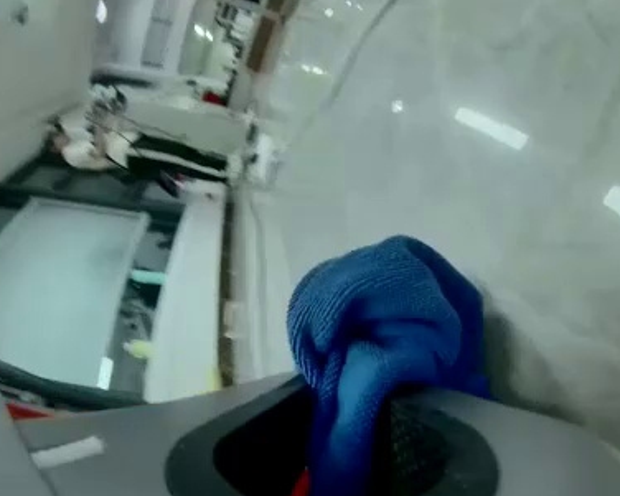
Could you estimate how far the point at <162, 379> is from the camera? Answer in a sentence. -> The point at <162, 379> appears at a camera distance of 36.4 inches.
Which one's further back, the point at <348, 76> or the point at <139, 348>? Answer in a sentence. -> Of the pair the point at <348, 76> and the point at <139, 348>, the one farther out is the point at <139, 348>.
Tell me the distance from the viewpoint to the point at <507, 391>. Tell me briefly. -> The scene depth at the point at <507, 391> is 3.6 inches.
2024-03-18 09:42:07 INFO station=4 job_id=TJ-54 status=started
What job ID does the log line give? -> The job ID in the log line is TJ-54.
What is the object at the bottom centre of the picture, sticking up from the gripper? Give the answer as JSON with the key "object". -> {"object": "blue cloth"}
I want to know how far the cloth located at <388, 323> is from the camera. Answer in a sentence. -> From the viewpoint of this photo, the cloth located at <388, 323> is 3.3 inches away.
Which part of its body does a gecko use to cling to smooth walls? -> A gecko clings to smooth walls with its toe pads.
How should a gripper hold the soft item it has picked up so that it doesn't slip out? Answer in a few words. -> Pinch a thick fold firmly.
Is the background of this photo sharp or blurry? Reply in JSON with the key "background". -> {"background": "blurry"}
